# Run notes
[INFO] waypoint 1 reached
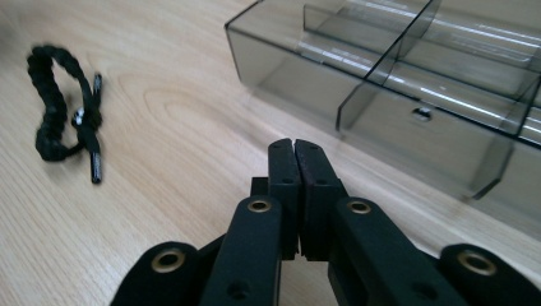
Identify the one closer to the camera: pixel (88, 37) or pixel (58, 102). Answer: pixel (58, 102)
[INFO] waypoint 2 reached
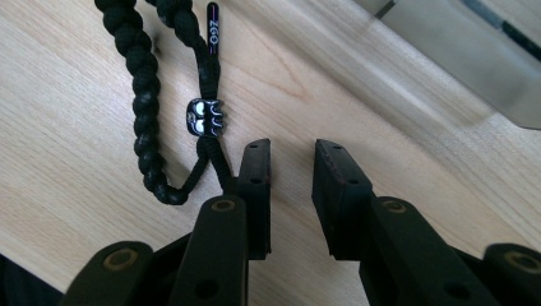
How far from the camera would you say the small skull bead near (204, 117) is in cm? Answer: 10.0 centimeters
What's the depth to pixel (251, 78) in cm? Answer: 10.5 centimeters
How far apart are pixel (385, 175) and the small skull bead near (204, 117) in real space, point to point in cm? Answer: 7.3 centimeters
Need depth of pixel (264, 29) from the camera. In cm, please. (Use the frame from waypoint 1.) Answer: 19.8 centimeters
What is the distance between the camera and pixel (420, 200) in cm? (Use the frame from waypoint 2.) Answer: 11.0 centimeters
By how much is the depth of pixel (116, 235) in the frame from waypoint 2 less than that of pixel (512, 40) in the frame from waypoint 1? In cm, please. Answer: 4.4 centimeters
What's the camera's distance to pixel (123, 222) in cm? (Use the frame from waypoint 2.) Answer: 11.7 centimeters
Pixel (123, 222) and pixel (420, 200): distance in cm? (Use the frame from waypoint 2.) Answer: 12.3 centimeters
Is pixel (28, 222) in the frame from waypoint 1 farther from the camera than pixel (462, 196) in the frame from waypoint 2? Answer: yes
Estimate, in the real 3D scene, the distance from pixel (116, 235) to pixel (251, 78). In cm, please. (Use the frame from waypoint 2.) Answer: 8.8 centimeters
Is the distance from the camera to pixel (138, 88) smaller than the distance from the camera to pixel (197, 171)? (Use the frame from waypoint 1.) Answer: no
